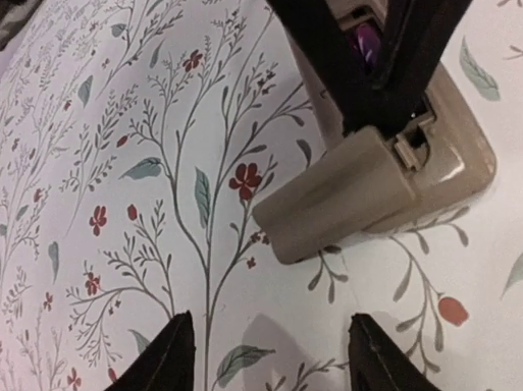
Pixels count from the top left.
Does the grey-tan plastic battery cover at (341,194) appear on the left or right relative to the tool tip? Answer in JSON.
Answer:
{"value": "right"}
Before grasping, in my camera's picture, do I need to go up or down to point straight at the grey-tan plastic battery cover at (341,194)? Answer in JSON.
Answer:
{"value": "up"}
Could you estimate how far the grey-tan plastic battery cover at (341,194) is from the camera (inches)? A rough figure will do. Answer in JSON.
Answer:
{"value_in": 4}
